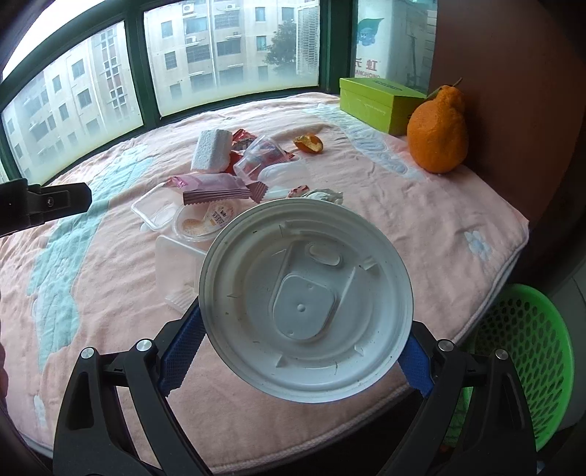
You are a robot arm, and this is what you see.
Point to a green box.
<377, 103>

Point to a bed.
not in the image

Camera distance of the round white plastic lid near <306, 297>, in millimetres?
98 mm

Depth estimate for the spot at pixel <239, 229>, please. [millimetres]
96 mm

